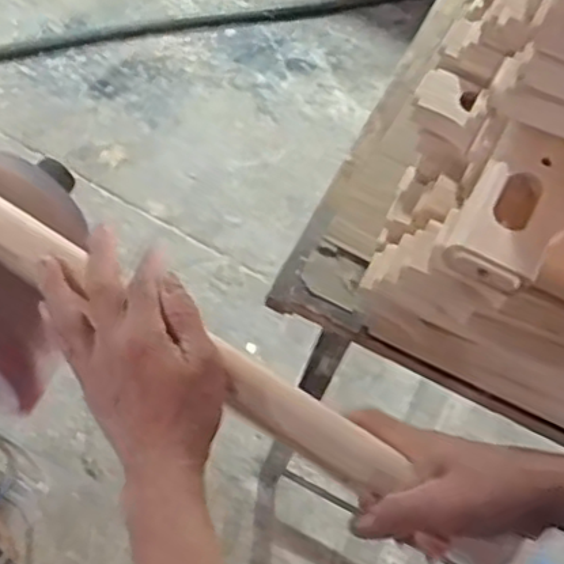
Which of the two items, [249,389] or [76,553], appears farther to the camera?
[76,553]

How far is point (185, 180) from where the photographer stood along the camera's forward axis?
182.4cm

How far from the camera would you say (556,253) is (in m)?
0.65

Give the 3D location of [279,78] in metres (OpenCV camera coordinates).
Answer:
(-0.012, -0.519, 2.027)

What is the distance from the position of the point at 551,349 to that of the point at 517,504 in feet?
0.72

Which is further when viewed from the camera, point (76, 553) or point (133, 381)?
point (76, 553)

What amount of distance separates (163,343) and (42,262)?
0.12m

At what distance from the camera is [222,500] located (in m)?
1.49

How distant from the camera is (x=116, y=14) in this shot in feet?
6.71

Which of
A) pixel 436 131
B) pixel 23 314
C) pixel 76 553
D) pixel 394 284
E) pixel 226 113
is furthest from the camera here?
pixel 226 113

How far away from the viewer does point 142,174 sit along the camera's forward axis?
181.6 cm

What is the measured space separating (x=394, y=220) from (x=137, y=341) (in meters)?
0.37

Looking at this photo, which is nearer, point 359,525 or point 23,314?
point 359,525

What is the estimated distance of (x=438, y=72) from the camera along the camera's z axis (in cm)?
82.2

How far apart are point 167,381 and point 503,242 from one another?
27.1 centimetres

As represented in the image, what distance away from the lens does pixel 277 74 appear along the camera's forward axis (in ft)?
6.67

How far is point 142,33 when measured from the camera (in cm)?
204.2

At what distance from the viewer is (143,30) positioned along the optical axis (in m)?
2.04

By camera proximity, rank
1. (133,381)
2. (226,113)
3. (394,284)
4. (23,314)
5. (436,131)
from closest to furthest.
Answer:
(133,381) < (23,314) < (394,284) < (436,131) < (226,113)

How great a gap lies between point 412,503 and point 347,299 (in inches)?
12.34

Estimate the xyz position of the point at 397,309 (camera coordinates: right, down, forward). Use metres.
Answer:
(0.103, 0.025, 0.750)

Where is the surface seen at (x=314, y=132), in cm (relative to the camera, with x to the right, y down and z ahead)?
(7.3, -36.2, 194.1)

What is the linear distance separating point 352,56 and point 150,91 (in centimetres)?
54.0
